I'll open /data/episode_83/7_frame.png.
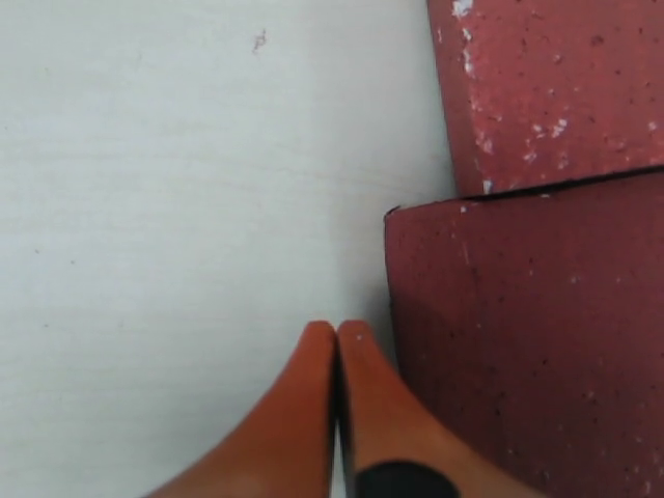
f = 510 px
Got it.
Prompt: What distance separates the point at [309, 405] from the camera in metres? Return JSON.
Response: {"estimate_m": 0.081}

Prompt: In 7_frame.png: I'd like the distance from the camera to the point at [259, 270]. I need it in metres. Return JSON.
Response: {"estimate_m": 0.160}

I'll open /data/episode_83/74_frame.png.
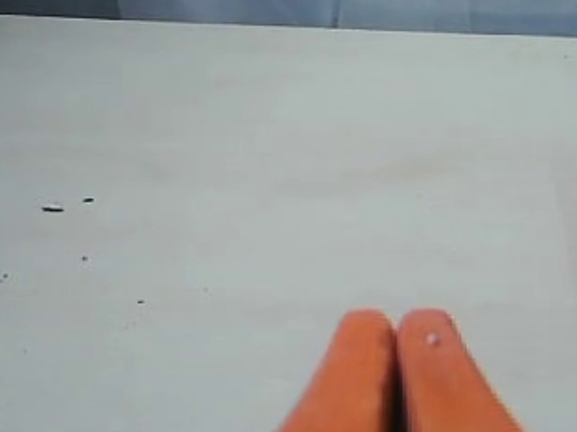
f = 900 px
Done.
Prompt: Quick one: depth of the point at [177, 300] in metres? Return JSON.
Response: {"estimate_m": 0.431}

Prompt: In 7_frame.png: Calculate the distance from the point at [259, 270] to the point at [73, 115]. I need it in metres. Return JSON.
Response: {"estimate_m": 0.068}

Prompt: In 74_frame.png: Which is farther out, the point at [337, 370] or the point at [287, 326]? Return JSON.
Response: {"estimate": "point at [287, 326]"}

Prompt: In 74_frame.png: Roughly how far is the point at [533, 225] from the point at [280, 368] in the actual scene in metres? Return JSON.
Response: {"estimate_m": 0.160}

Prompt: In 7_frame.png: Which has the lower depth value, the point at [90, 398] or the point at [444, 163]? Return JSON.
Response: {"estimate": "point at [90, 398]"}

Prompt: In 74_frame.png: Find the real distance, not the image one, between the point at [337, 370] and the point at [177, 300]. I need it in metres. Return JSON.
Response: {"estimate_m": 0.337}

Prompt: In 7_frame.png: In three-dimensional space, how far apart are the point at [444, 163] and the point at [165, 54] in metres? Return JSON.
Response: {"estimate_m": 0.099}

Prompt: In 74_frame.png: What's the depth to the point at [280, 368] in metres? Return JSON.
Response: {"estimate_m": 0.389}

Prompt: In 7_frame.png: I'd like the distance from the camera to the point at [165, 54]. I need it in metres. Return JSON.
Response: {"estimate_m": 0.151}

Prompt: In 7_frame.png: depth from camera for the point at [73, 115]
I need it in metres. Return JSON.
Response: {"estimate_m": 0.143}

